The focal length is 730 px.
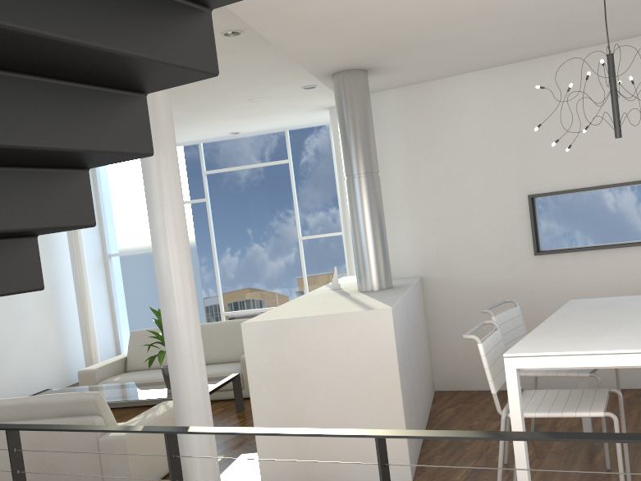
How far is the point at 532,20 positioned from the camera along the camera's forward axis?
149 inches

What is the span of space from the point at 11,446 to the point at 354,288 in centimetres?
270

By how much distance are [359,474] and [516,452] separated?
113 centimetres

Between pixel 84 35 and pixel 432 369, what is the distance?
162 inches

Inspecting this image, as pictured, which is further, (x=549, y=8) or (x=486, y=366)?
(x=549, y=8)

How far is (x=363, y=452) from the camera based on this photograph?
346 centimetres

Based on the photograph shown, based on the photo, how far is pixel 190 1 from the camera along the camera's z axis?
1.80 metres

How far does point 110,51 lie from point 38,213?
1.95ft

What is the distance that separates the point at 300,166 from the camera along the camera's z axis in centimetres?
805

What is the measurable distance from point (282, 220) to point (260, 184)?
47cm

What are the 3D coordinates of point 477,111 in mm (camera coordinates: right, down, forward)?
(1068, -880, 4947)

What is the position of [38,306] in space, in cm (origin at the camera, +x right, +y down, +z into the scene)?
(-275, 65, 721)

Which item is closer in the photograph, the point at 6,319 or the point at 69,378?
the point at 6,319

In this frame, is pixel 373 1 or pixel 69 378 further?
pixel 69 378

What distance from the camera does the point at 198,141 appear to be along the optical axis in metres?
8.11

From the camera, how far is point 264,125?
7.55 m

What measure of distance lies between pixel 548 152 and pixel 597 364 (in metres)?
2.61

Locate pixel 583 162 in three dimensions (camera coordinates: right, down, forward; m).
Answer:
(1.69, -0.50, 4.64)

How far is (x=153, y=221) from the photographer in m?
2.89

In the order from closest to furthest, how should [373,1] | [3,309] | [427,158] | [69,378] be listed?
[373,1], [427,158], [3,309], [69,378]

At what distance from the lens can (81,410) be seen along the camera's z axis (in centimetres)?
379

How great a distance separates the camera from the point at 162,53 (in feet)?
5.59

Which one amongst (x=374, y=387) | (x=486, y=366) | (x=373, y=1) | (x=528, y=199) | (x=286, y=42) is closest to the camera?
(x=486, y=366)
